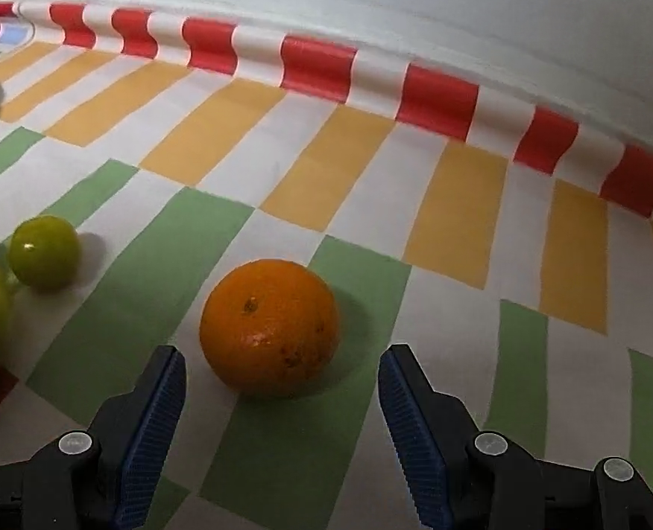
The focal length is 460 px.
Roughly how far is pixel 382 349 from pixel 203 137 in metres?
0.147

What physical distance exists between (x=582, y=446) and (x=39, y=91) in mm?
359

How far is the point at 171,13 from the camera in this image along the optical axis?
0.260 m

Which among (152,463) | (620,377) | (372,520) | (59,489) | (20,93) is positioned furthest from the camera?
(20,93)

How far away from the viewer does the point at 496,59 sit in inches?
9.33

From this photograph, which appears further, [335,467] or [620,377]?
[620,377]

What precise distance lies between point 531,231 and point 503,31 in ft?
0.382

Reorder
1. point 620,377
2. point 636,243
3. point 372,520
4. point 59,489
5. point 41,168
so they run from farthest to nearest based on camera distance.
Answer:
point 636,243, point 41,168, point 620,377, point 372,520, point 59,489

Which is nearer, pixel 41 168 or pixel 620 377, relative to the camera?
pixel 620 377

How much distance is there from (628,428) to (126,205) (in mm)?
234

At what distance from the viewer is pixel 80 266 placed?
0.539 feet

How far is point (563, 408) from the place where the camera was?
0.493 feet

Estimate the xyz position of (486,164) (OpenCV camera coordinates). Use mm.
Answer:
(91, -55, 245)

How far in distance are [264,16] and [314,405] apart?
235mm

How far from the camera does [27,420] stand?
12.0cm

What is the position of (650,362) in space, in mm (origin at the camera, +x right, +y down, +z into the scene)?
(147, 46, 167)

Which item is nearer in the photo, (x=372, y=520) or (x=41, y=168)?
(x=372, y=520)

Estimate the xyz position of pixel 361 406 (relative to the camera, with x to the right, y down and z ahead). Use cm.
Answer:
(1.2, 4.6, 14.5)

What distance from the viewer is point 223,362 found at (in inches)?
4.96

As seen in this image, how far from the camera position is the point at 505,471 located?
0.072 meters

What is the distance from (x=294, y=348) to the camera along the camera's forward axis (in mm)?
122

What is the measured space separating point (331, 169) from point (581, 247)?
136 millimetres

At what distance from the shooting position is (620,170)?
22.6 cm
